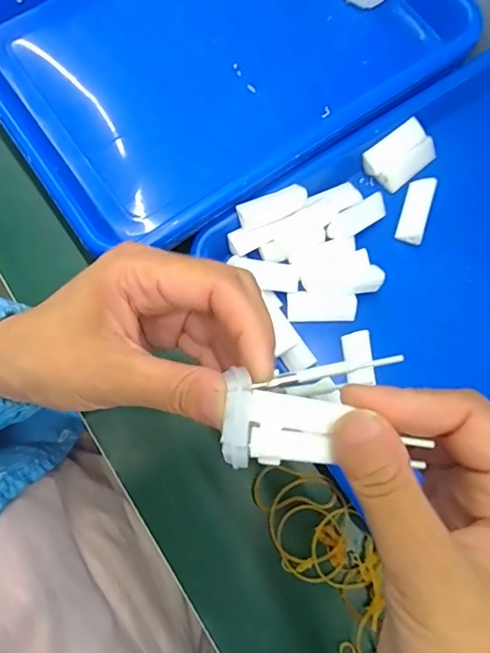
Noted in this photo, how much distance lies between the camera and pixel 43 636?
0.21 meters

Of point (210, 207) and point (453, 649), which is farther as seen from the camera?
point (210, 207)

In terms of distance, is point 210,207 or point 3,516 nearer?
point 3,516

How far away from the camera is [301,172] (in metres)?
0.33

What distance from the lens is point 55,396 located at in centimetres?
19.4

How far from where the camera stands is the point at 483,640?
0.13 meters

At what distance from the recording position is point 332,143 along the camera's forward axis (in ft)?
1.09

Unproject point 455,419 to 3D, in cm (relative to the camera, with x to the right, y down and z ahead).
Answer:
(7.0, 3.1, 16.0)

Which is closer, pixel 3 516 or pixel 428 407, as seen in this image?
pixel 428 407

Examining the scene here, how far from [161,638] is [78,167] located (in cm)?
32.2

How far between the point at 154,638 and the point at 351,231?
0.29 metres

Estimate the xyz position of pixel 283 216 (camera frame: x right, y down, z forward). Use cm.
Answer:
(2.7, -7.5, 32.9)

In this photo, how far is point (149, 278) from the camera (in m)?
0.18

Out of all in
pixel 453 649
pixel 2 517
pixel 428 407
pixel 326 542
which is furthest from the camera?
pixel 326 542

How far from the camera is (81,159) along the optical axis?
1.130 ft

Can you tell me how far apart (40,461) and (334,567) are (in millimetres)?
193

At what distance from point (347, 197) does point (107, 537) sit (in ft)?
0.93

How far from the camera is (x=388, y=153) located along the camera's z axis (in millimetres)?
348

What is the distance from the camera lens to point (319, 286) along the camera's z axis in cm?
33.0

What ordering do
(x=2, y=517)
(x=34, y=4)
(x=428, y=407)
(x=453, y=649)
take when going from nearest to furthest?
1. (x=453, y=649)
2. (x=428, y=407)
3. (x=2, y=517)
4. (x=34, y=4)

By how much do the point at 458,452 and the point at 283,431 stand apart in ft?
0.20

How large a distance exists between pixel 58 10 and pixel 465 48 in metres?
0.32

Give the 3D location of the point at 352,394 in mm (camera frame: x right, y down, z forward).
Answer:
(38, 24, 168)
